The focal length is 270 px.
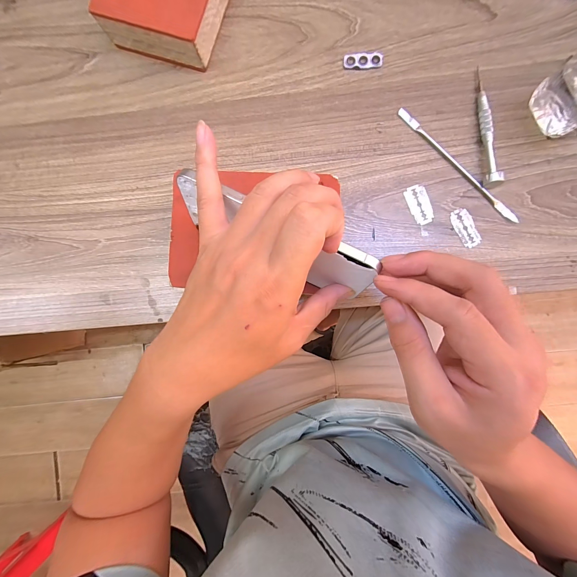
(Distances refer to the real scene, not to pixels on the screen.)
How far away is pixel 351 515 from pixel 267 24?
507 mm

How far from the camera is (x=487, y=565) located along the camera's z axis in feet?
0.718

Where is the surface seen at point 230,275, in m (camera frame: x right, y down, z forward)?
(-0.034, -0.008, 0.161)

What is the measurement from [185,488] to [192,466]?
4.9 cm

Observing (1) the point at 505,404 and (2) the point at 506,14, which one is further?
(2) the point at 506,14

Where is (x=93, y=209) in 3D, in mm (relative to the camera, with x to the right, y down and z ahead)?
(-223, -90, 314)

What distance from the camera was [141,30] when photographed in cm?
28.3

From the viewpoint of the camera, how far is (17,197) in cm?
31.6

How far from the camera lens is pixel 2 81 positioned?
0.318 metres

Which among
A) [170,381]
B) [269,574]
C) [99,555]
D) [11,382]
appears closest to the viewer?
[170,381]

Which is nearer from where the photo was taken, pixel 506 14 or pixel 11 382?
pixel 506 14

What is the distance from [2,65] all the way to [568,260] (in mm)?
667

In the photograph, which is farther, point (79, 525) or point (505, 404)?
point (79, 525)

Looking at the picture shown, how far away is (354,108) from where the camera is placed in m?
0.302

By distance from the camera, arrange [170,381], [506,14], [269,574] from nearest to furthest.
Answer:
[170,381]
[269,574]
[506,14]

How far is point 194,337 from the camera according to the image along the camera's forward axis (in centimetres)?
17.2

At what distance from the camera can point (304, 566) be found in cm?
20.6

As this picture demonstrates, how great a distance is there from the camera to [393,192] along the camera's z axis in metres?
0.297

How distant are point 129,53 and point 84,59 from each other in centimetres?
5.4

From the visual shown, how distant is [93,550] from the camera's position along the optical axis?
238 millimetres

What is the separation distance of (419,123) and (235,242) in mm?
258

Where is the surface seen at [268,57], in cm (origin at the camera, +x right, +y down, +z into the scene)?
(-2.3, -25.8, 30.7)

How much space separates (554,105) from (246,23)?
0.338 m
